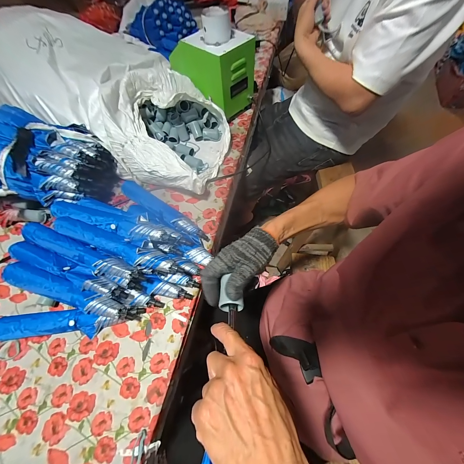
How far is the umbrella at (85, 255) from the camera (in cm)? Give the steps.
Opposite edges: (22, 228), (133, 276)
Real span ≈ 28.8 cm
Apparent span = √((133 − 22)² + (276 − 228)²) = 121 px
Focal length ≈ 210 px
Distance from the camera = focal length × real span ÷ apparent span = 210 × 28.8 ÷ 121 = 50.0 cm
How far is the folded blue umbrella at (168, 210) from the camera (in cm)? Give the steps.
Opposite edges: (122, 183), (207, 240)
Real span ≈ 30.7 cm
Apparent span = √((207 − 122)² + (240 − 183)²) = 102 px
Distance from the camera = focal length × real span ÷ apparent span = 210 × 30.7 ÷ 102 = 63.2 cm
